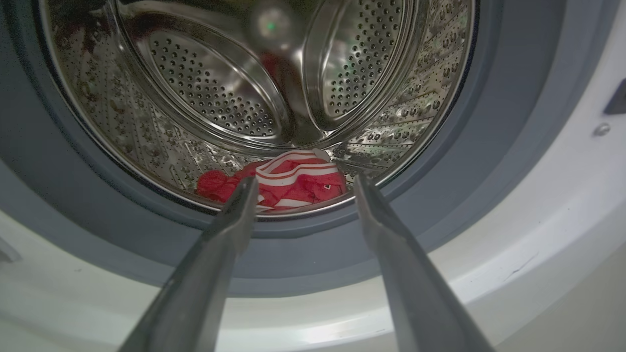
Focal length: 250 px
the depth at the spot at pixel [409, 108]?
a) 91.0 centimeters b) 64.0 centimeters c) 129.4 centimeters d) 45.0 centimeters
d
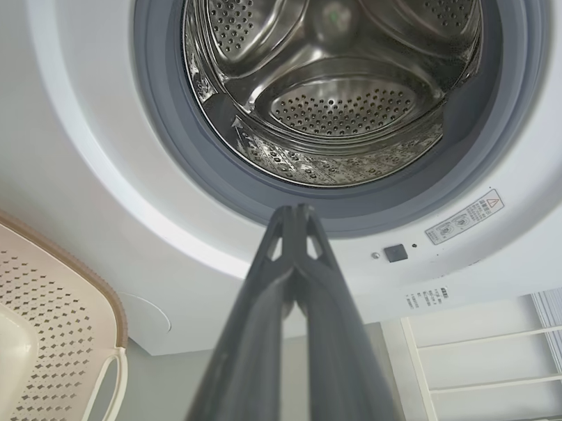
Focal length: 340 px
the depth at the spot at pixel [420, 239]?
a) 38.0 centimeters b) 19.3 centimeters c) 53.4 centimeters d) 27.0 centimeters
a
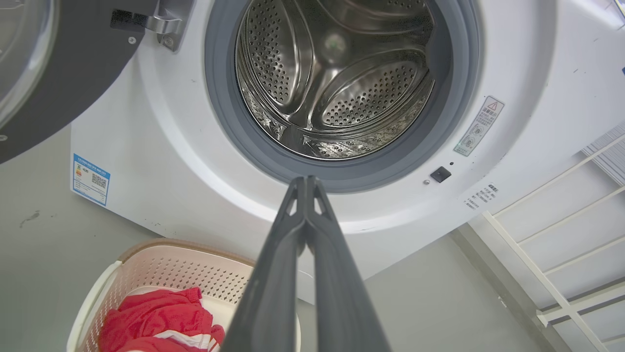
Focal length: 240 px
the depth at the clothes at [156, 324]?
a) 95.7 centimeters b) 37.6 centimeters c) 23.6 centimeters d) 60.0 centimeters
b
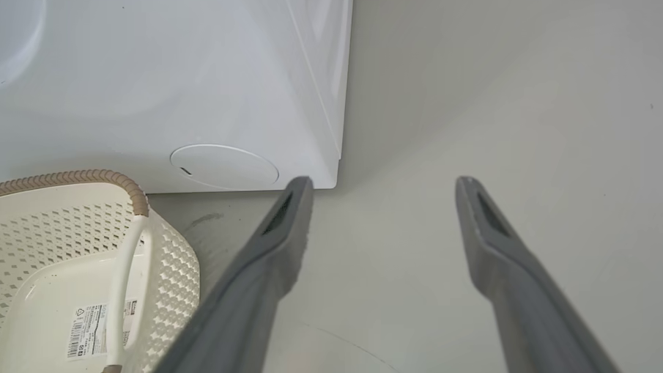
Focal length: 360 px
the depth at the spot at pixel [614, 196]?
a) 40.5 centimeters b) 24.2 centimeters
a
